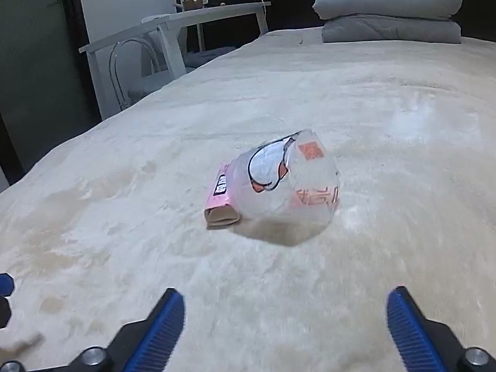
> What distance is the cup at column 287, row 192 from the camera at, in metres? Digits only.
0.23
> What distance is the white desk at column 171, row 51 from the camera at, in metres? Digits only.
1.07
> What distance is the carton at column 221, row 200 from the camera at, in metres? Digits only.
0.28
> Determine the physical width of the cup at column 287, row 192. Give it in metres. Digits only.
0.07
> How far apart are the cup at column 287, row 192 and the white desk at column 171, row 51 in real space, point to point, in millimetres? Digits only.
1120
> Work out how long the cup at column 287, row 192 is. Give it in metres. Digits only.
0.10
